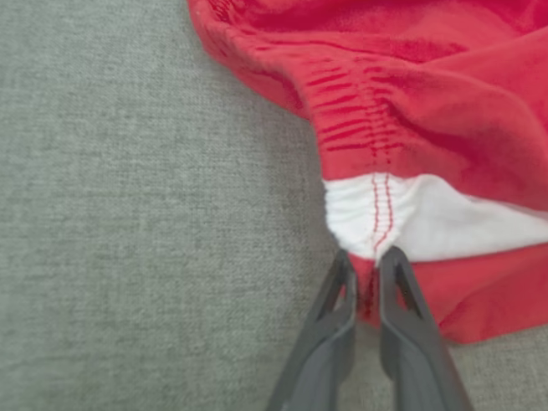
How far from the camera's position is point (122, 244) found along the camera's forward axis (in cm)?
11.1

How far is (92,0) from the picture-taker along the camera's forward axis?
15.3cm

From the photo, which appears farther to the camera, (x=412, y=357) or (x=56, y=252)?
(x=56, y=252)

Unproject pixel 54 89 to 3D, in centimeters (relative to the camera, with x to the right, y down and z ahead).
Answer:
(-6.1, -3.3, 13.1)

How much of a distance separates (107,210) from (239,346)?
0.158ft

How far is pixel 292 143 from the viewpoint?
131mm

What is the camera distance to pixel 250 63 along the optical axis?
0.419 ft

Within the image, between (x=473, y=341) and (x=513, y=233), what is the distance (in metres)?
0.033

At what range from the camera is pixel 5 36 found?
0.140 m

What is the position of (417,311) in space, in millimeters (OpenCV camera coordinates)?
(27, 21, 75)

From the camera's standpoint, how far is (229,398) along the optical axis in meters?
0.097

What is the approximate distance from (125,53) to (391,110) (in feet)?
0.282

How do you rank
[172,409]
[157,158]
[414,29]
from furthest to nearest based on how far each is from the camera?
[414,29], [157,158], [172,409]

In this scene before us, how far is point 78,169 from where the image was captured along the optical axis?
0.119 metres

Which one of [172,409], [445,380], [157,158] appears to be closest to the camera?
[445,380]

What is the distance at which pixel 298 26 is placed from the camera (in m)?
0.147

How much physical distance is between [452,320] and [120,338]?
84mm

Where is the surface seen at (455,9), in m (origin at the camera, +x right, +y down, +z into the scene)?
(0.073, -0.080, 0.157)

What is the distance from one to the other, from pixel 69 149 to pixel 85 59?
0.111 ft

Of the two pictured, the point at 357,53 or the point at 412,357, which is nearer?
the point at 412,357

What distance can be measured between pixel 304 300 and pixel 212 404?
0.105 ft

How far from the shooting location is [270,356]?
4.00 inches
